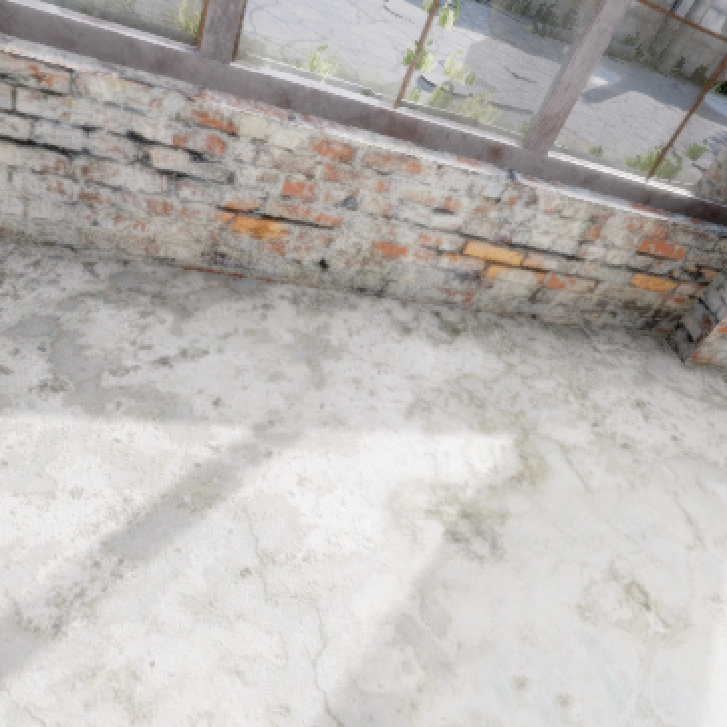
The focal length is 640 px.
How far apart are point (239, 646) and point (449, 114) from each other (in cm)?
753

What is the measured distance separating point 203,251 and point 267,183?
0.39 m

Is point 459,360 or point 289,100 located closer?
point 289,100

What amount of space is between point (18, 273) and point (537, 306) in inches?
85.3

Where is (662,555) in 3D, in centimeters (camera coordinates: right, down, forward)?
(112, 71, 229)

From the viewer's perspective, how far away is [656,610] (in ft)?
6.93

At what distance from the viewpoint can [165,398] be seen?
83.5 inches

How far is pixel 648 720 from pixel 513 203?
1.88 meters

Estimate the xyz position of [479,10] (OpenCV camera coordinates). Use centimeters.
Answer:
(266, -803, 1364)

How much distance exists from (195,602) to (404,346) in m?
1.31

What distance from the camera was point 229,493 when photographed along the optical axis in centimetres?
195

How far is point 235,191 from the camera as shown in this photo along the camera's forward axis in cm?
235

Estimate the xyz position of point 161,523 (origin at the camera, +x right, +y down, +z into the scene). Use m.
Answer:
(-0.53, 0.42, 1.83)

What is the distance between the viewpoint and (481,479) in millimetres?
2283

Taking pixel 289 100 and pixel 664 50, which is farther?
pixel 664 50

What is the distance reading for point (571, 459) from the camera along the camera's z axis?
8.20 feet

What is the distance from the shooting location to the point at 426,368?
2611mm

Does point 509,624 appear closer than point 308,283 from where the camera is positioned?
Yes

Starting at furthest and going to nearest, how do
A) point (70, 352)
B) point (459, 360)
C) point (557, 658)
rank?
1. point (459, 360)
2. point (70, 352)
3. point (557, 658)

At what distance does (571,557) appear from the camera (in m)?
2.16

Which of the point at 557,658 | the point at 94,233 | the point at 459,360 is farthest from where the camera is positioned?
the point at 459,360

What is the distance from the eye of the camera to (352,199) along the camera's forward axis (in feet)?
8.04

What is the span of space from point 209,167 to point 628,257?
1946 millimetres
